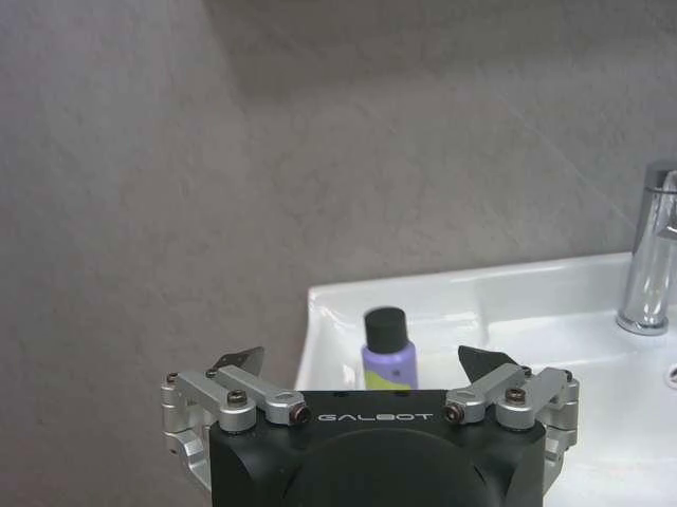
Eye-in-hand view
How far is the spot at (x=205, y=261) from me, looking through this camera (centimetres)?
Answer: 55.3 cm.
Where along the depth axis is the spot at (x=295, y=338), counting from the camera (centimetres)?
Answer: 58.7 cm or so.
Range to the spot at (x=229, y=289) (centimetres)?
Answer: About 56.6 cm from the camera.
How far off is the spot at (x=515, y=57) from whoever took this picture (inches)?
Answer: It's about 18.2 in away.
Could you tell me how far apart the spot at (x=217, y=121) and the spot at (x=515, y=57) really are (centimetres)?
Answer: Straight line: 35.0 cm.
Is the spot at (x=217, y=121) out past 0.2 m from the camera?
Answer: yes
